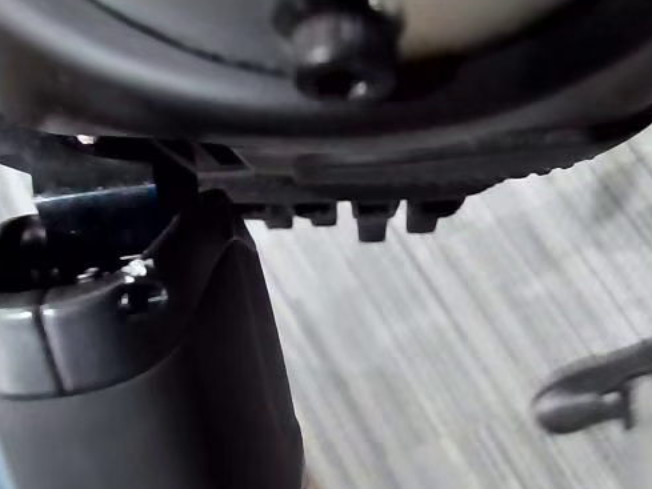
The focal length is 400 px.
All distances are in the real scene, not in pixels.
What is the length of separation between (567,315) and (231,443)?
0.654 metres

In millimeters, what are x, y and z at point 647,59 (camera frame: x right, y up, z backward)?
(43, 25, -57)

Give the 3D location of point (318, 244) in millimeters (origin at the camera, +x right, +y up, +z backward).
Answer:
(-16, -1, -750)

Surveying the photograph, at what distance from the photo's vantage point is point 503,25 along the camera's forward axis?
5.0cm

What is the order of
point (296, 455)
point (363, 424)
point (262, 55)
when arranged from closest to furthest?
point (262, 55)
point (296, 455)
point (363, 424)

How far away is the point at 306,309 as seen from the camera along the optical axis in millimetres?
797

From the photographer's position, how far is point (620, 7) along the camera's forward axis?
52 millimetres

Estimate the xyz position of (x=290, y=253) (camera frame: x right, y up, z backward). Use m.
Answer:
(-0.071, -0.019, -0.782)

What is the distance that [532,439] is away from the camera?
65.3cm

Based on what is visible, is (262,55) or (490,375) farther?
(490,375)

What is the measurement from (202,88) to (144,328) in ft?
0.099

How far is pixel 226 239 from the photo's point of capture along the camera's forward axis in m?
0.066

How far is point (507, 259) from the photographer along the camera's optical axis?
618mm

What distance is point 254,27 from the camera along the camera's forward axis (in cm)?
4.7

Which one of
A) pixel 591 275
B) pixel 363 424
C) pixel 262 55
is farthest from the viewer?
pixel 363 424

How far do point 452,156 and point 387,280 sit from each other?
648mm

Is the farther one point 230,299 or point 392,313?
point 392,313

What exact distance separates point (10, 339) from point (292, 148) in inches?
1.70

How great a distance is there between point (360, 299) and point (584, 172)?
1.264 ft

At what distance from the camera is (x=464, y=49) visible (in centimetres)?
5.1

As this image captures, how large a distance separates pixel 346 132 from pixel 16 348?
4.8cm

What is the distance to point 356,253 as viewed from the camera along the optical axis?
720mm

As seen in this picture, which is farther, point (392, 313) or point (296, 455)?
point (392, 313)
